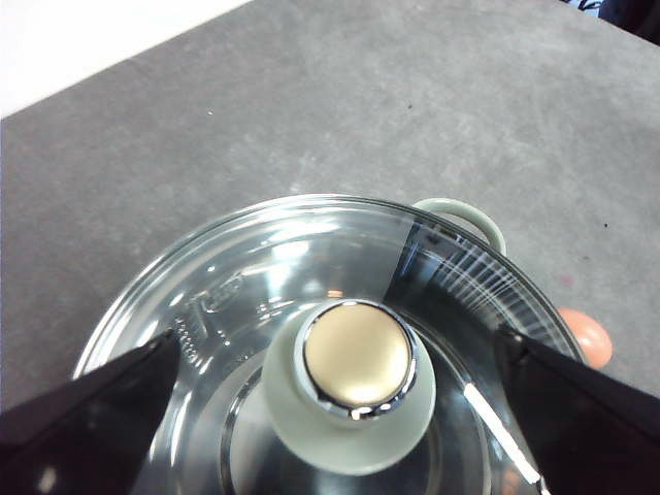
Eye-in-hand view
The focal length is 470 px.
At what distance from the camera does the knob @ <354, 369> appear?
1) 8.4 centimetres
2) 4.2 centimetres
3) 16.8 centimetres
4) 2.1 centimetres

3) 16.8 centimetres

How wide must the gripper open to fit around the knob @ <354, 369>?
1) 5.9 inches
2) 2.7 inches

2) 2.7 inches

